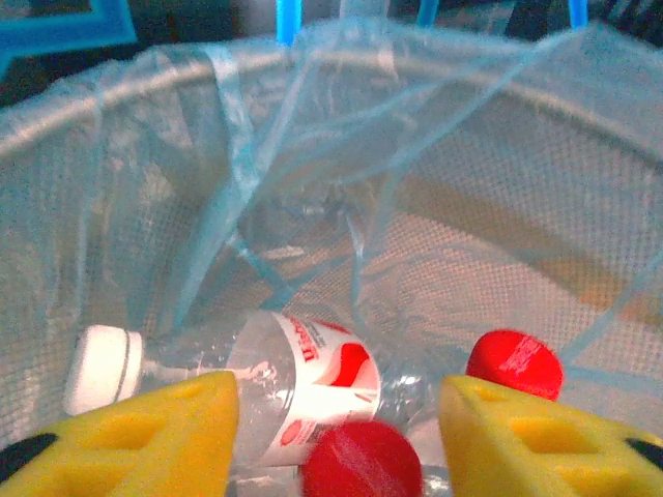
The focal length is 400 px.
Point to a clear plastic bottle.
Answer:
(311,378)

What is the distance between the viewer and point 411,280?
0.253 metres

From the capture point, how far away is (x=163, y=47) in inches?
9.24

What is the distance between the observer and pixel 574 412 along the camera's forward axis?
0.070m

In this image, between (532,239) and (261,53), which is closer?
(261,53)

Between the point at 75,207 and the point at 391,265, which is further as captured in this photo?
the point at 391,265

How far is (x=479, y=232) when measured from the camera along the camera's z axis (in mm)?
216

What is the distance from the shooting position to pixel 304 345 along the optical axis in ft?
0.563

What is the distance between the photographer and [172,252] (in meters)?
0.167

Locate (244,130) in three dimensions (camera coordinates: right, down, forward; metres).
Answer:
(-0.033, -0.045, 0.154)

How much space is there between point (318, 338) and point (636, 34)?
21.22 inches

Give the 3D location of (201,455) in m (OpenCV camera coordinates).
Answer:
(-0.023, 0.037, 0.071)

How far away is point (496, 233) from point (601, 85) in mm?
84

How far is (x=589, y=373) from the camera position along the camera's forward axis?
0.187m

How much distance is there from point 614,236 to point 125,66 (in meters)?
0.197

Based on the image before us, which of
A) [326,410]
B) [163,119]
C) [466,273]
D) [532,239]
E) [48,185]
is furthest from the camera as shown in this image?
[466,273]

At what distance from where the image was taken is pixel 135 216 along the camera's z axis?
5.79 inches
